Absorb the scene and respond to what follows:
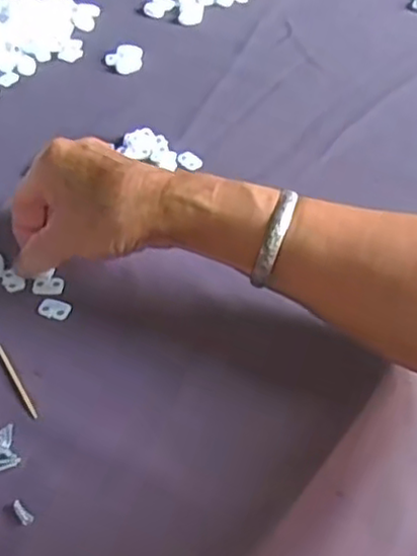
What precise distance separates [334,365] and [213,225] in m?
0.106

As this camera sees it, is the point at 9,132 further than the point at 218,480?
Yes

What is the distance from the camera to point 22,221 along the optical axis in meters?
0.440

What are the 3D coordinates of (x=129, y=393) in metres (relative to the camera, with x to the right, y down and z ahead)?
(-0.043, 0.063, 0.378)

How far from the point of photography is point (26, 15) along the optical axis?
2.168 ft

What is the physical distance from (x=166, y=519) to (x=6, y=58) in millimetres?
458

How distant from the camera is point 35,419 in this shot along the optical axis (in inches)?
14.43

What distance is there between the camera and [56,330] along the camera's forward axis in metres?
0.412

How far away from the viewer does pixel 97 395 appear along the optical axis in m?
0.378

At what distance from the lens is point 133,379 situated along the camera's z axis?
385 millimetres

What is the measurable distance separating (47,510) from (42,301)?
0.140 metres

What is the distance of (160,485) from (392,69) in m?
0.439

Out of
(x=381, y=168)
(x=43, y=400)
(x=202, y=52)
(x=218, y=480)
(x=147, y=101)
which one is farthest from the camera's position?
(x=202, y=52)

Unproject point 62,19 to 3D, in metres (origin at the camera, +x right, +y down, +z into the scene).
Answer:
(-0.138, -0.242, 0.673)

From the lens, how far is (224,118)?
1.874 ft

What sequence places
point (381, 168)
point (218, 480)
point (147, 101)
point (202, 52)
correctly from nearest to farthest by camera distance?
1. point (218, 480)
2. point (381, 168)
3. point (147, 101)
4. point (202, 52)

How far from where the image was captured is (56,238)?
1.336 feet

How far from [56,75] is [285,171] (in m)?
0.234

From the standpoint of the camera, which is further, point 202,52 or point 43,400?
point 202,52

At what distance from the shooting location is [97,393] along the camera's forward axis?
0.379m

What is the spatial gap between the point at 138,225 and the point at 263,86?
283 millimetres

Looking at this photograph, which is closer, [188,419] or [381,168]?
[188,419]

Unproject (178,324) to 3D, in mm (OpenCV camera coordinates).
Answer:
(-18, 28, 413)
